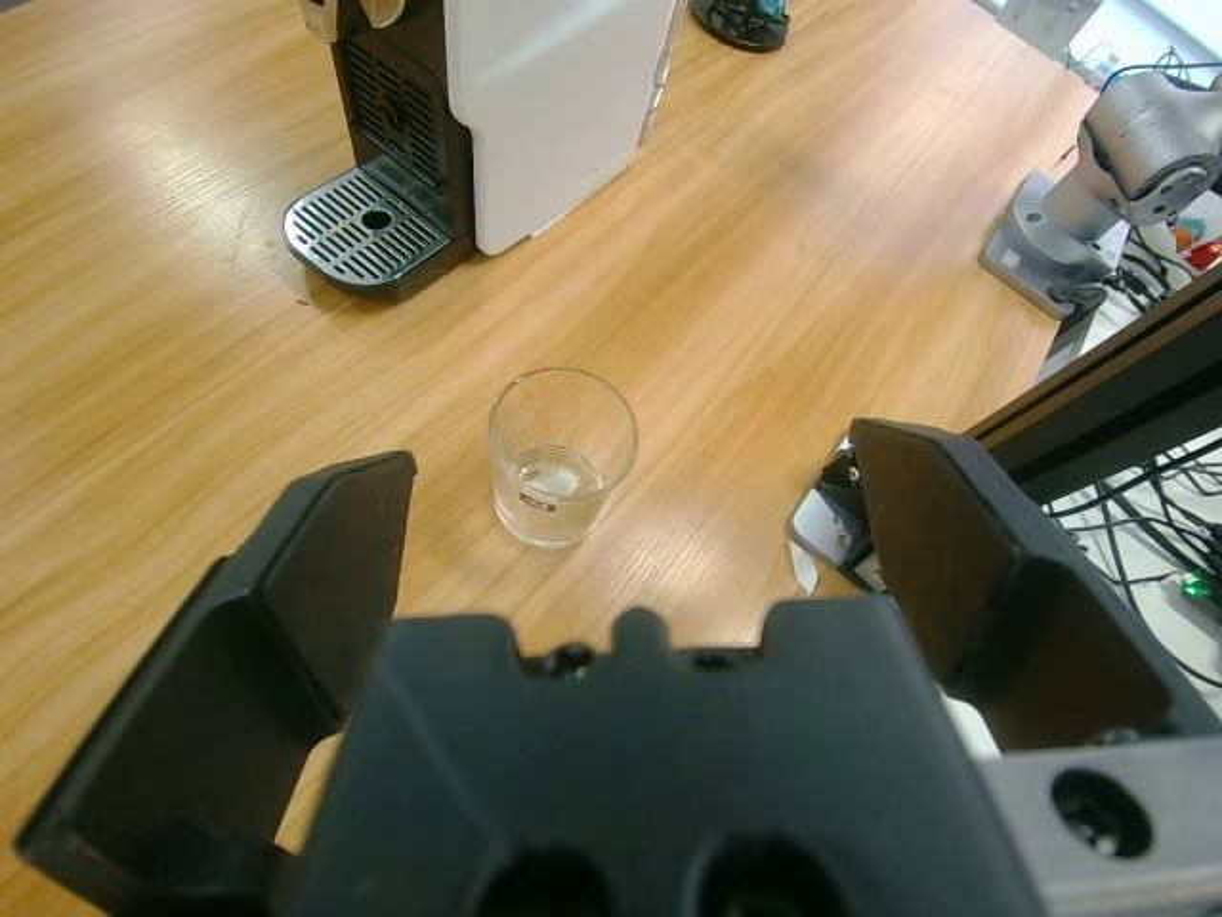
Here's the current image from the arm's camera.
10 centimetres wide hole, the drip tray pass or not
Answer yes or no.
Answer: yes
For the coffee machine and the drip tray, which is farther from the camera?
Answer: drip tray
